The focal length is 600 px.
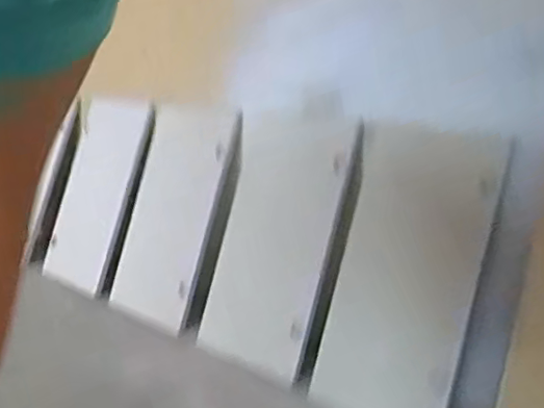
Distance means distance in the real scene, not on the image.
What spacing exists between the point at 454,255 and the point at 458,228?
55 millimetres

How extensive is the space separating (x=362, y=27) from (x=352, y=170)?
0.967 ft

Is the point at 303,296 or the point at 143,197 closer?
the point at 303,296

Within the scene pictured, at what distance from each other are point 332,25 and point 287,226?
450mm

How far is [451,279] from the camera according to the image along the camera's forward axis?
1.193 metres

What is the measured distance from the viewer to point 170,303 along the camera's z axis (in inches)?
56.58

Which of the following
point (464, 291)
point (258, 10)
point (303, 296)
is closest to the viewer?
point (464, 291)

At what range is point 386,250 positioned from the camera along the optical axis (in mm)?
1508

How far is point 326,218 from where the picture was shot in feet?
4.134

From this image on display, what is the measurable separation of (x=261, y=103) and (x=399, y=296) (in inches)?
22.07

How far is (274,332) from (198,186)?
0.433 meters

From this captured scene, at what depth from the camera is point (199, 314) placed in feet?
4.599

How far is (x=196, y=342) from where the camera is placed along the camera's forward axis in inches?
53.98

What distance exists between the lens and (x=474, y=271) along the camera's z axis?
111.1 centimetres

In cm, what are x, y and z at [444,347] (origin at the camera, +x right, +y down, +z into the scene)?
(33.9, 28.1, 118.7)

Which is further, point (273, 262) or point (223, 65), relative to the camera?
point (223, 65)

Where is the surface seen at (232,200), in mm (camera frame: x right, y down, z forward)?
(-95, -9, 1446)

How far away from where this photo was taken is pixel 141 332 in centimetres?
141.0

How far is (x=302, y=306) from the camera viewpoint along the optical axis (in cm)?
123.8

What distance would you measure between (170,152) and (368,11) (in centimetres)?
62.0

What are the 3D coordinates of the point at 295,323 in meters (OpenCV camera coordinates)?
(0.049, 0.243, 1.232)

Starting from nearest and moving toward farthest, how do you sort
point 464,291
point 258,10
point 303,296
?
point 464,291, point 303,296, point 258,10
